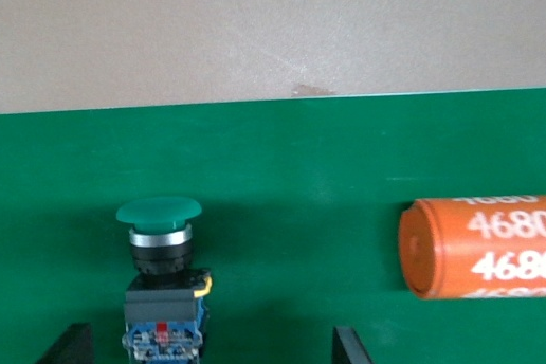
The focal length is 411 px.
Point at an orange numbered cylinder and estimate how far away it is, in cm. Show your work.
Position in the image: (494, 247)
Edges: (487, 196), (490, 296)
Apparent span = √((490 - 487)² + (296 - 196)²) = 100 px
Actual span ≈ 4.3 cm
Distance from the camera = focal length × actual span / apparent span = 411 × 4.3 / 100 = 17.7 cm
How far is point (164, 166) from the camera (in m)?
0.201
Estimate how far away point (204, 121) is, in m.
0.198
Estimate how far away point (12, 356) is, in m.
0.214
